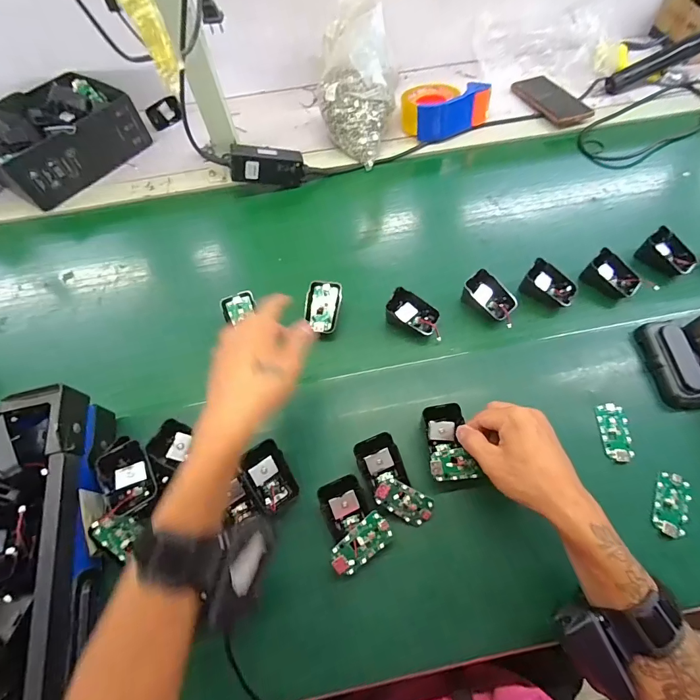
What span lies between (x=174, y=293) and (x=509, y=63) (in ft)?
2.62

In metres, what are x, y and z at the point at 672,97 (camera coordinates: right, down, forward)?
(0.626, -0.492, 0.711)

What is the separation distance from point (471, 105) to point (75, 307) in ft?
2.36

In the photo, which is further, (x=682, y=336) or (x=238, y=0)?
(x=238, y=0)

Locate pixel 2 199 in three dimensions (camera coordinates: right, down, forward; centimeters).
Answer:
(-63.1, -27.4, 69.7)

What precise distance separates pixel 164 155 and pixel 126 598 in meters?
0.73

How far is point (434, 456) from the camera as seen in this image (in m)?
0.40

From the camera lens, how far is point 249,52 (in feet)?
2.90

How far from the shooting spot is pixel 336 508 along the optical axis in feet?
1.32

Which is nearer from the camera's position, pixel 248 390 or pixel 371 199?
pixel 248 390

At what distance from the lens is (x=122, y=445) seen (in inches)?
15.97

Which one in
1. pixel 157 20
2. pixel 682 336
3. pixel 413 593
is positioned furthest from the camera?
pixel 682 336

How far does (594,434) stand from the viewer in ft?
1.44

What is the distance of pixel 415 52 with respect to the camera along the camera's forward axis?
810 millimetres

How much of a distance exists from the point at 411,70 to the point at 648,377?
0.79 meters

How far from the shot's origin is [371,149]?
656 millimetres

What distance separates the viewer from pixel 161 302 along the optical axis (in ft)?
2.04

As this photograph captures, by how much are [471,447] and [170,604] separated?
0.902 feet

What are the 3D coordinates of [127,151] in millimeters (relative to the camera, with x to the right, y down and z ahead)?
(-411, -368, 703)

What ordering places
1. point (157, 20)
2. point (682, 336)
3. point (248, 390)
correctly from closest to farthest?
point (157, 20) < point (248, 390) < point (682, 336)

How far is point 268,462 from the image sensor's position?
421 mm

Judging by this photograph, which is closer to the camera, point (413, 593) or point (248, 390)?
point (248, 390)

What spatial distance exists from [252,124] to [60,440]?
26.30 inches
